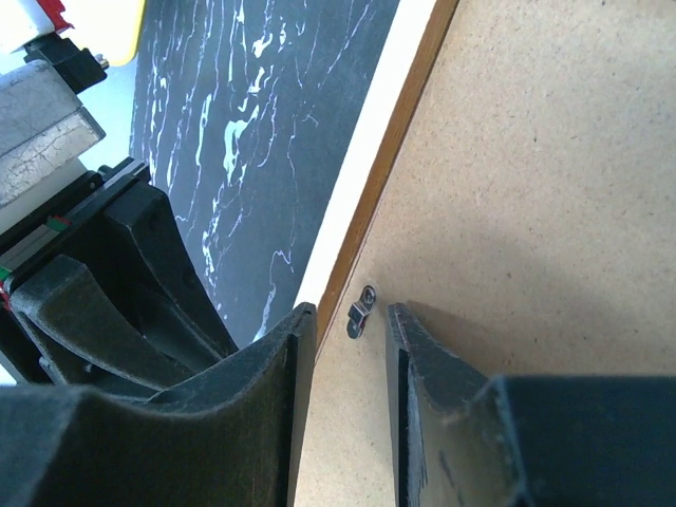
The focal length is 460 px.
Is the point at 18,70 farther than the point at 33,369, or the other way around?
the point at 33,369

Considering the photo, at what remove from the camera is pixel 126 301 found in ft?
0.653

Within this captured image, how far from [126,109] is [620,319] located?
0.538 metres

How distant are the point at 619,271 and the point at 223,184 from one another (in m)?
0.249

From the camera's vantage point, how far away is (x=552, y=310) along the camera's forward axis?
0.108m

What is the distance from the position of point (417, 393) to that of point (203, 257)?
0.911ft

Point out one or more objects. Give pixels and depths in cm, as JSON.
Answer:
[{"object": "small metal turn clip", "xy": [360, 311], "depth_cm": 16.7}]

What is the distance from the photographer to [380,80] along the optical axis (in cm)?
14.7

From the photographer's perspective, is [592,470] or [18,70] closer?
[592,470]

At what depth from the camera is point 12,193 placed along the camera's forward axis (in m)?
0.112

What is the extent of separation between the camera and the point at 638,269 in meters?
0.091

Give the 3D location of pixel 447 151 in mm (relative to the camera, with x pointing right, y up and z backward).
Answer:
(32, 30, -133)

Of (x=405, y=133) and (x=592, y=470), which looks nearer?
(x=592, y=470)

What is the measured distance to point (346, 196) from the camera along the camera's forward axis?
0.534 feet

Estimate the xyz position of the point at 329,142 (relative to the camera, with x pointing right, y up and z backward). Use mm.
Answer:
(-4, 49, -201)

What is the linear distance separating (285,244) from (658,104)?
0.175 m

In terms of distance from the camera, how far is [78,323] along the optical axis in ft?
0.515

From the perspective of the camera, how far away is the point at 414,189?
145 millimetres
